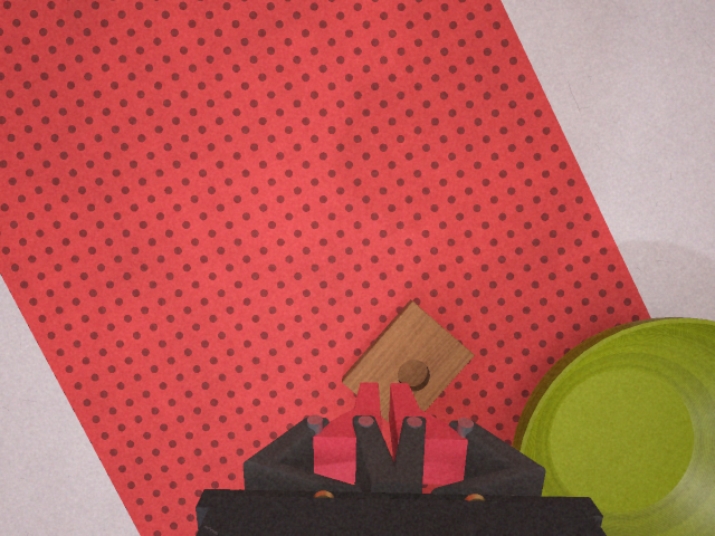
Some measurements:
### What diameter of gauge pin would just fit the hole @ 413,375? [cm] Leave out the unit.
1.9

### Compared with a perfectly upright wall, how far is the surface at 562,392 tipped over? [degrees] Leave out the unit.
63

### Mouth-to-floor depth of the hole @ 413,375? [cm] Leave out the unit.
0.8

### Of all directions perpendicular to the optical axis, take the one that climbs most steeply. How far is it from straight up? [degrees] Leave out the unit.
88

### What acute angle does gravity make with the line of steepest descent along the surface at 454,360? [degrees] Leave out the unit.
90

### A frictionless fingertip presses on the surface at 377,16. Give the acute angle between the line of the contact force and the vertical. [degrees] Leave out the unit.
0

